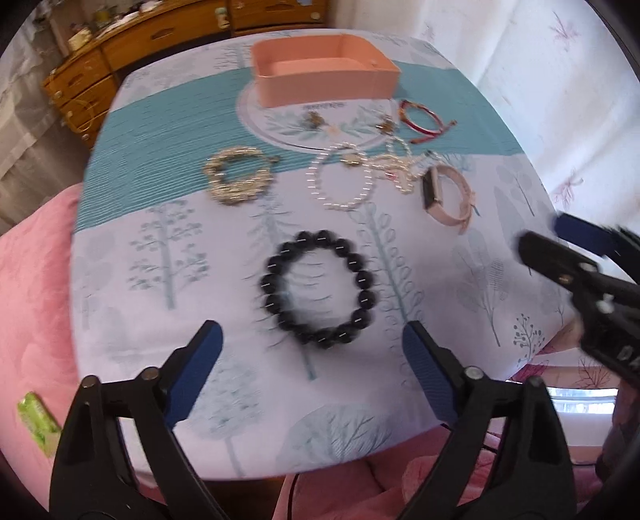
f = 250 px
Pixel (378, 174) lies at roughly twenty-four centimetres from the camera.
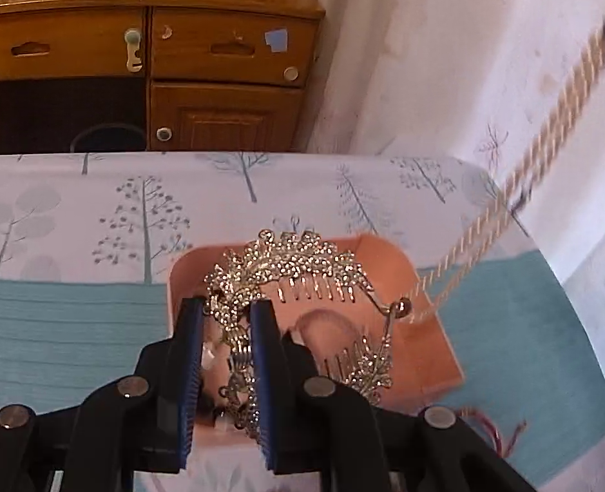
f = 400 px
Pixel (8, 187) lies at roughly thirty centimetres from the camera.
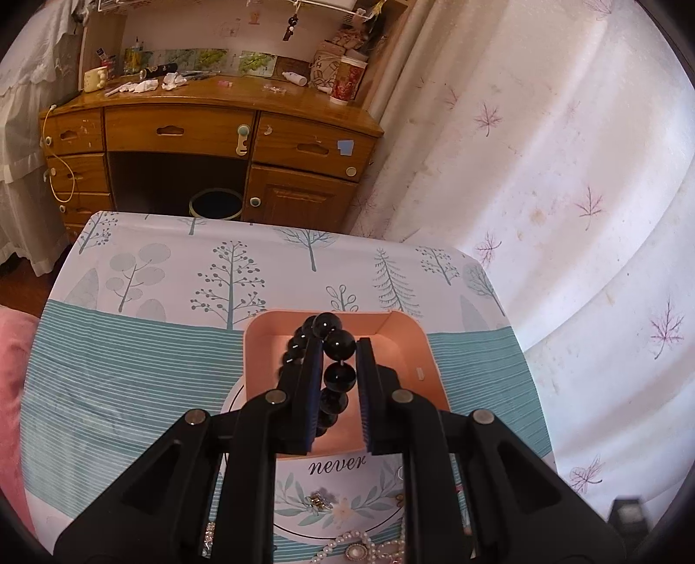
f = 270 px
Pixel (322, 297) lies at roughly thirty-two centimetres from the camera.
